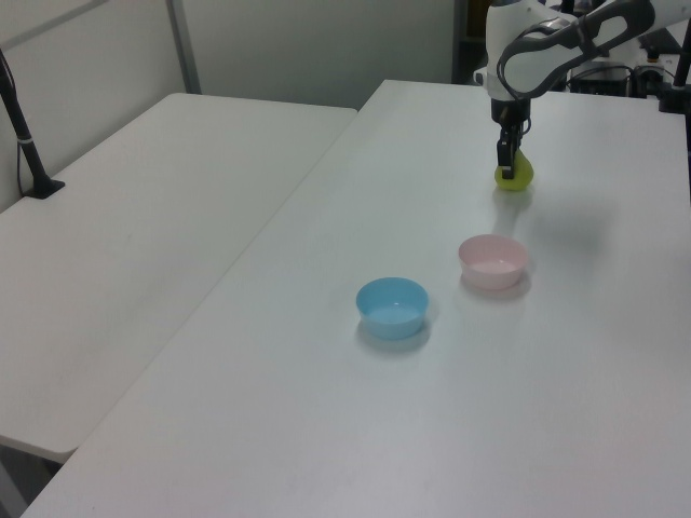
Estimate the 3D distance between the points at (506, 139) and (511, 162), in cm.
4.7
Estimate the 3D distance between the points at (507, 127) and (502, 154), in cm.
5.2
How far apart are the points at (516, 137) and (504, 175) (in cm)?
8.2
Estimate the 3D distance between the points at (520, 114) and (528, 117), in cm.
2.4
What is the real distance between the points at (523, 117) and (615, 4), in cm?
32.5
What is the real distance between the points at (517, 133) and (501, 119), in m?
0.051
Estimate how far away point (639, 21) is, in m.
0.950
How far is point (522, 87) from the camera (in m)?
1.092
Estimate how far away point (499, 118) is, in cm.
127.1
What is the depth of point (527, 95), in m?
1.107
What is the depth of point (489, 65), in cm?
121.9
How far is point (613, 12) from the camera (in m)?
0.961
